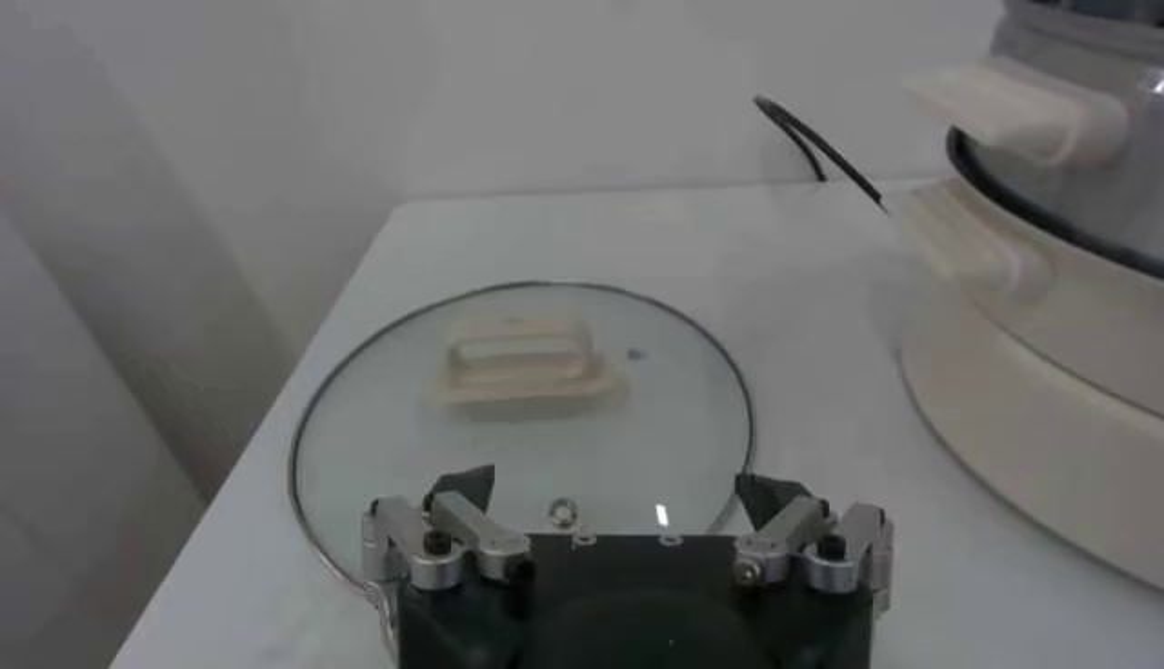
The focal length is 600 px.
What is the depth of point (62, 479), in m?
0.547
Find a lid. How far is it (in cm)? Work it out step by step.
Location: (612, 433)
Opposite edges: (292, 455), (745, 388)
Size in the image = √((745 - 292)² + (455 - 388)²) = 458 px
Physical size ≈ 28.5 cm
Distance = focal length × physical size / size in the image = 600 × 28.5 / 458 = 37.3 cm
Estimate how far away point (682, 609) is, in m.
0.133
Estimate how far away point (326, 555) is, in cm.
30.5
